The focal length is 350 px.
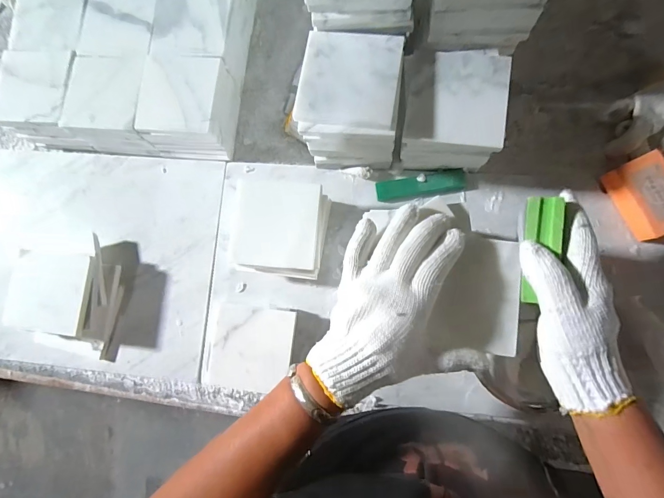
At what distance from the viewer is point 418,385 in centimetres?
42.8

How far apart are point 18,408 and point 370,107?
1.735 meters

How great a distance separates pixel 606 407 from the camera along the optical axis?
26.0 centimetres

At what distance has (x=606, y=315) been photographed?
10.45 inches

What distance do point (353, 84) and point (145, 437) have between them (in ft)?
4.801

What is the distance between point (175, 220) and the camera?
49.4cm

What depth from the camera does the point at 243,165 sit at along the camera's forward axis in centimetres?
49.2

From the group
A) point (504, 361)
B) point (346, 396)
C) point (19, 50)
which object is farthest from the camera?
point (19, 50)

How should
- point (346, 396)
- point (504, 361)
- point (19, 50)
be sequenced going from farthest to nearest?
point (19, 50)
point (504, 361)
point (346, 396)

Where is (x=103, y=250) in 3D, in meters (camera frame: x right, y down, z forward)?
(-0.316, 0.002, 0.480)

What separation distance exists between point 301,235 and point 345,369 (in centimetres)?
17.4

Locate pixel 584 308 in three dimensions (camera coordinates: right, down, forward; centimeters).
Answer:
(19.6, 4.6, 26.8)

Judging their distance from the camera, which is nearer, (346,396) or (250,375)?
(346,396)

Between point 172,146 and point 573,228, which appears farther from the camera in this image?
point 172,146

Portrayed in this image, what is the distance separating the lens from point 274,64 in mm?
511

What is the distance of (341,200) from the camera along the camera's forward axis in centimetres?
47.0

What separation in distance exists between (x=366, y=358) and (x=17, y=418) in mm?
1692

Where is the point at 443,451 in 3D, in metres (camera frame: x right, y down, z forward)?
(0.098, 0.179, 0.305)

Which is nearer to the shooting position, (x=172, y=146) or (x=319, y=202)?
(x=319, y=202)

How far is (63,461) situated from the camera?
126.7 centimetres

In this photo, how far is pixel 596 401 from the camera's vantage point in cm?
26.3

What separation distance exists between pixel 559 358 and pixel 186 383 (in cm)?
43.8

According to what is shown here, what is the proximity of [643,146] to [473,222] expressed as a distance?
0.766ft
